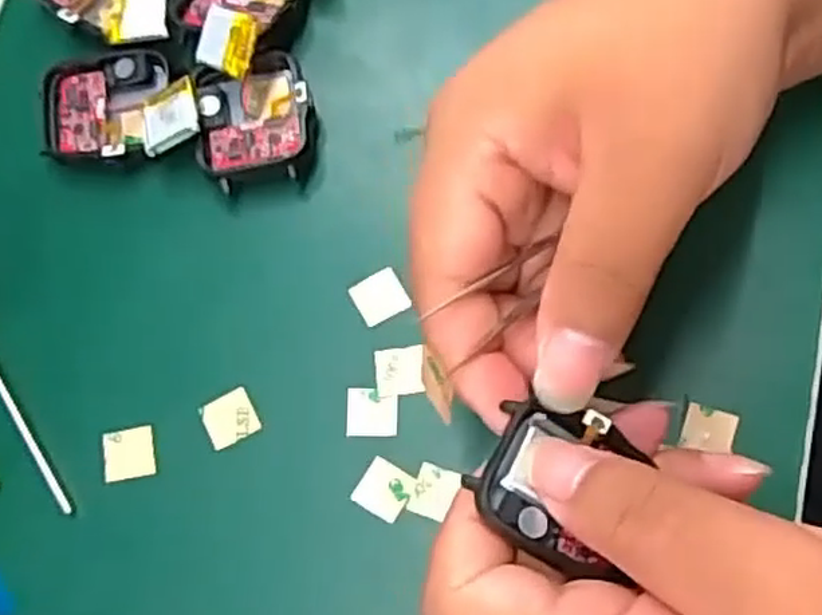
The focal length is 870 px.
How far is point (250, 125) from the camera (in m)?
0.282
